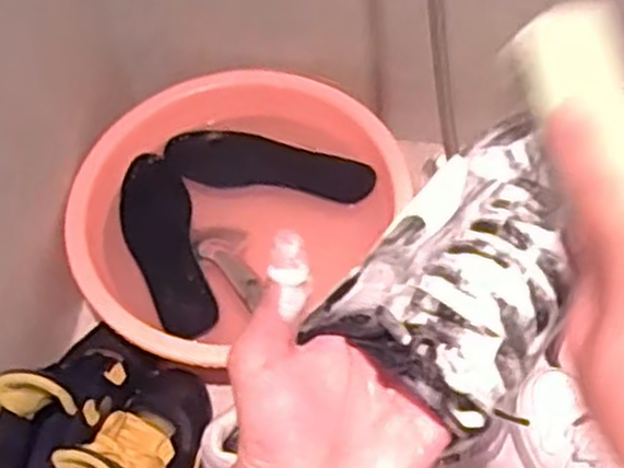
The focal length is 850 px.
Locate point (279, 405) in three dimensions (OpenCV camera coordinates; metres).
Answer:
(-0.014, 0.073, 0.356)

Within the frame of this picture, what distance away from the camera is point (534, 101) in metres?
0.384

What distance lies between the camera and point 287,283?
1.161 ft

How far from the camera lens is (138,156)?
3.356 ft

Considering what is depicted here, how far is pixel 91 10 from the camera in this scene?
99.3 cm

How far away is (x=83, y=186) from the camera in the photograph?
0.983m

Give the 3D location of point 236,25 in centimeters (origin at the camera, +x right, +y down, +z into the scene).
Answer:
(-8.5, -23.7, 103.0)

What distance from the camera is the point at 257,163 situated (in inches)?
40.43

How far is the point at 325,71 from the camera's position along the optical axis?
1040 millimetres

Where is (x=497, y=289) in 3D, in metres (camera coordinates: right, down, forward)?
(0.085, 0.026, 0.385)

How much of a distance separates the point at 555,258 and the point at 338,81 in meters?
0.689

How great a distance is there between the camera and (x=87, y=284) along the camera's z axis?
906 mm

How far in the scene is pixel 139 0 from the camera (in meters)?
1.029

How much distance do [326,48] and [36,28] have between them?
32.0 centimetres
